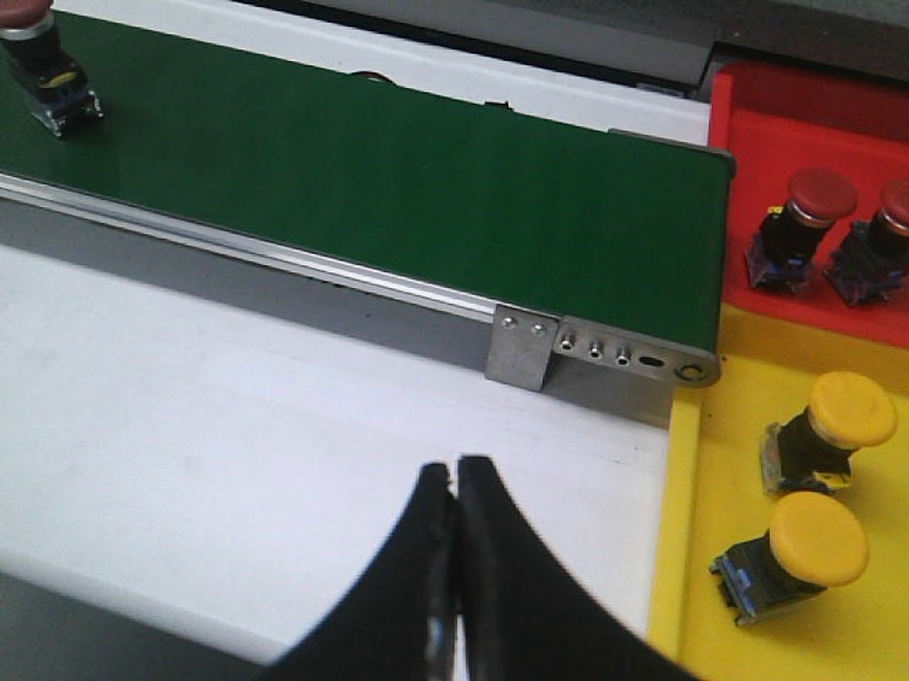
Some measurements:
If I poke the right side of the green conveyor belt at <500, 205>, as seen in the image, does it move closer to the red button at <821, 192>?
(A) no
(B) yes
A
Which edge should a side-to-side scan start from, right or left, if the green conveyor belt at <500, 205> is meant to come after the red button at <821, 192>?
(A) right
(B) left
A
